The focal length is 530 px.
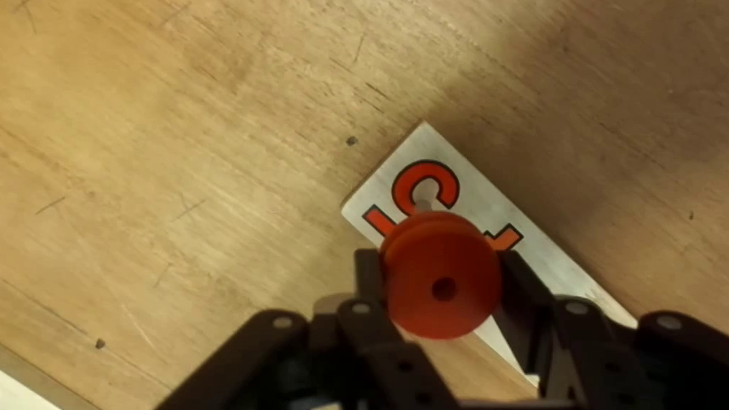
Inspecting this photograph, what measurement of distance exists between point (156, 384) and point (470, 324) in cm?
19.2

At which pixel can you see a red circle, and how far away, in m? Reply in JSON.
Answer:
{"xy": [443, 281], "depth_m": 0.154}

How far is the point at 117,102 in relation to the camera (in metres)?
0.229

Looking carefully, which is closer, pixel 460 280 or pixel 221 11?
pixel 460 280

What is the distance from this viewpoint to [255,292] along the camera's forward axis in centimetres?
25.3

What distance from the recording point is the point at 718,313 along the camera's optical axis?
0.242 meters

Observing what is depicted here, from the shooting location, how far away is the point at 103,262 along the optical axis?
0.253 metres

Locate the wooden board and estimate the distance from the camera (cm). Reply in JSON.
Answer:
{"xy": [559, 273], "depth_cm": 23.9}

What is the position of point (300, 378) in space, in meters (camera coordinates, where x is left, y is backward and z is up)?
(0.014, -0.114, -0.038)

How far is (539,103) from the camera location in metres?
0.220

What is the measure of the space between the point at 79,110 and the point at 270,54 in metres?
0.091

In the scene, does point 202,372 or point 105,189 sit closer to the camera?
point 202,372

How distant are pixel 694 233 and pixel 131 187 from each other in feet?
0.820

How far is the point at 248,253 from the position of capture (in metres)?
0.247

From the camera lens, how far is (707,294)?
9.44 inches

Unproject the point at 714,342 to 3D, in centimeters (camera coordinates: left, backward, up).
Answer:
(-7.4, -11.4, -2.9)

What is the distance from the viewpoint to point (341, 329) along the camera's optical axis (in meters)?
0.117

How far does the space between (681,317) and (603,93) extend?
12.1 cm

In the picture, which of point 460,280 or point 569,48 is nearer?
point 460,280
